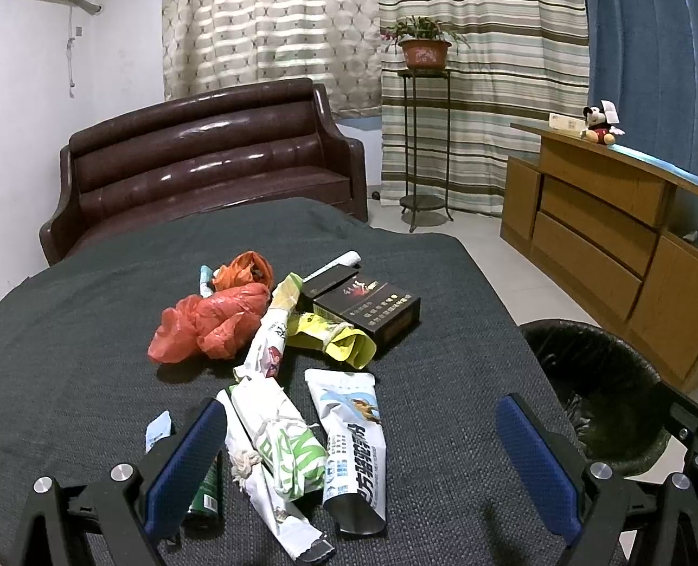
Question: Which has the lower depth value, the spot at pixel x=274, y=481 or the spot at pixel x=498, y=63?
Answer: the spot at pixel x=274, y=481

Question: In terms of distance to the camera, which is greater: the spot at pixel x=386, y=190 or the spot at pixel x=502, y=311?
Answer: the spot at pixel x=386, y=190

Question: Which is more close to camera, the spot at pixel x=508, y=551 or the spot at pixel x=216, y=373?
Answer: the spot at pixel x=508, y=551

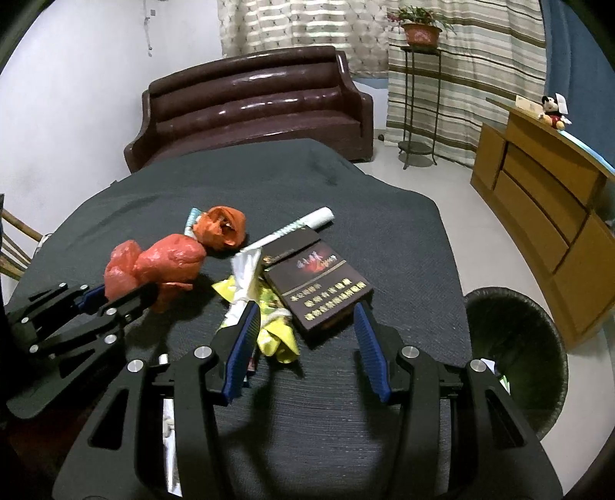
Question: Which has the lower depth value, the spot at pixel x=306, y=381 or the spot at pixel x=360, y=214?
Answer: the spot at pixel x=306, y=381

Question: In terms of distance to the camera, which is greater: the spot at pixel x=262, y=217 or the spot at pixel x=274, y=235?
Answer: the spot at pixel x=262, y=217

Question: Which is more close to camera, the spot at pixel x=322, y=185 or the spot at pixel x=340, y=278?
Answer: the spot at pixel x=340, y=278

